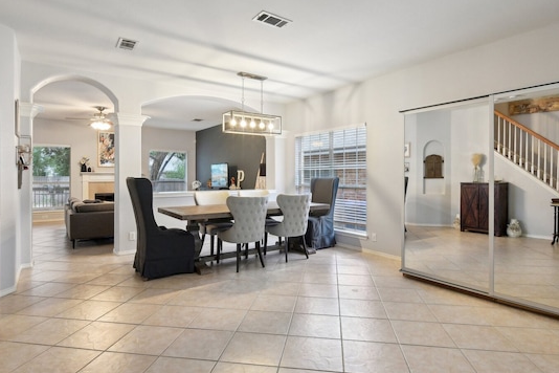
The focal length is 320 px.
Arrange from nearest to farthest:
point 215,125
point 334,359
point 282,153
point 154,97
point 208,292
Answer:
point 334,359 → point 208,292 → point 154,97 → point 282,153 → point 215,125

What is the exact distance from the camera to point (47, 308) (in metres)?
2.96

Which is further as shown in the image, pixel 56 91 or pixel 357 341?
pixel 56 91

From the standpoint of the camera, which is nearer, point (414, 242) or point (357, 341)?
point (357, 341)

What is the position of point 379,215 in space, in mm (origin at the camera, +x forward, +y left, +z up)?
(4786, -1507, -430)

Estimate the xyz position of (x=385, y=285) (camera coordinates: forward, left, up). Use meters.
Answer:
(3.53, -1.17, -1.09)

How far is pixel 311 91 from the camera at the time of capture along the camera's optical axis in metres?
5.54

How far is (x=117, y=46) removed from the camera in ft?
11.9

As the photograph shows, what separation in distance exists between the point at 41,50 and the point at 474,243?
215 inches

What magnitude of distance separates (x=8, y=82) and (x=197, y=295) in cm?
286

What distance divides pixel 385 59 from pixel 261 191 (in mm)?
3062

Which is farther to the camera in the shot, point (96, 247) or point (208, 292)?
point (96, 247)

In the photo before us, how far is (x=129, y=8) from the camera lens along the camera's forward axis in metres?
2.81

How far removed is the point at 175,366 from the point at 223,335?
448mm

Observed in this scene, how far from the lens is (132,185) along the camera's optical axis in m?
3.68

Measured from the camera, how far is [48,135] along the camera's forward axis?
8666 mm

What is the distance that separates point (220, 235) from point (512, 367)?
3.13m

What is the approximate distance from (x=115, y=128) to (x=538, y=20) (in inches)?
207

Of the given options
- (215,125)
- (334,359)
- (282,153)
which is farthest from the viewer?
(215,125)

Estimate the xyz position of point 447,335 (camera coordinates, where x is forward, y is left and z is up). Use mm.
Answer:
(2400, -1261, -1116)

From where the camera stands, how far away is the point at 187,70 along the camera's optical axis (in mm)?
4454

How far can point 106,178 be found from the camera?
9.17 metres

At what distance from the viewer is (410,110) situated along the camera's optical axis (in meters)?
3.81
